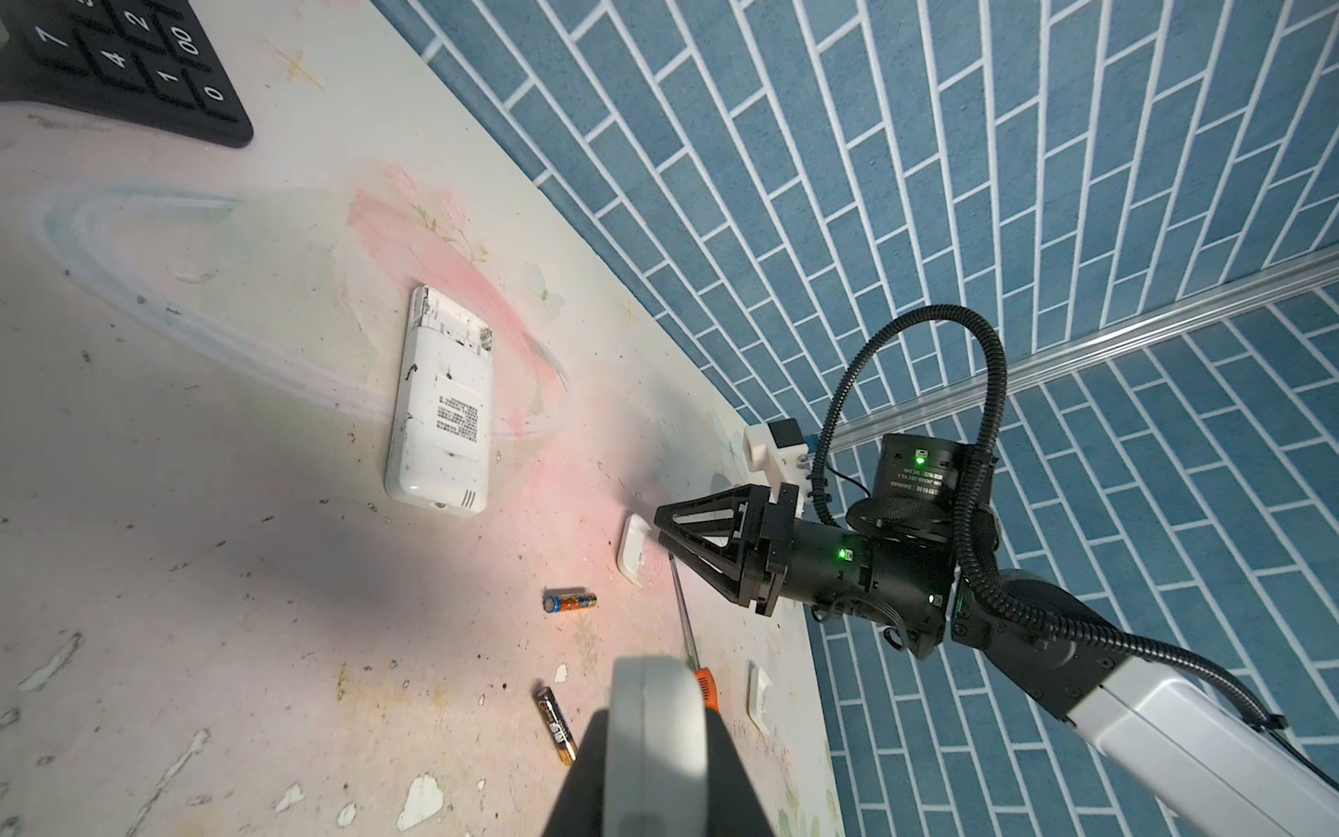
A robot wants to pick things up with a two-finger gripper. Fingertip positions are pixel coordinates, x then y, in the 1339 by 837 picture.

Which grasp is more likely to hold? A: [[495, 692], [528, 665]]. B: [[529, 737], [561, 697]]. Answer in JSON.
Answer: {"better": "B", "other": "misses"}

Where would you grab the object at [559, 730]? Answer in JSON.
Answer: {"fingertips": [[531, 741], [563, 703]]}

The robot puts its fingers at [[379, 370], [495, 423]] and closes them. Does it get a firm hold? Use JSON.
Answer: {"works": true}

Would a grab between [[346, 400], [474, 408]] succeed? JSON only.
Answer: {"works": false, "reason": "finger_hits_object"}

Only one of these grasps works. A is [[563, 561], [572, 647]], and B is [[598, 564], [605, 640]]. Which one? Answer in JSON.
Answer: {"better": "A", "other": "misses"}

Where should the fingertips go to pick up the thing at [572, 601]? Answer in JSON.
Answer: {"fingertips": [[564, 579], [570, 628]]}

